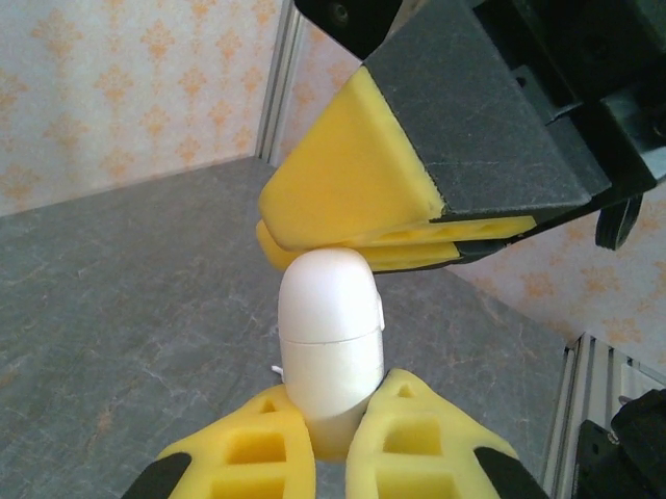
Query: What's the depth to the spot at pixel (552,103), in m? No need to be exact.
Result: ~0.09 m
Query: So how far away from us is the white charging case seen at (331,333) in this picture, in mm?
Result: ~74 mm
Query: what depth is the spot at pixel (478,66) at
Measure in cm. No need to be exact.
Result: ~9 cm
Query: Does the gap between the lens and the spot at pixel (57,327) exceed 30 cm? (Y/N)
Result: Y
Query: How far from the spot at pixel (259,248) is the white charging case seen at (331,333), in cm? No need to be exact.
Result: ~57 cm
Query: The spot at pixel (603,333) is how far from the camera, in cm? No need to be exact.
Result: ~68 cm
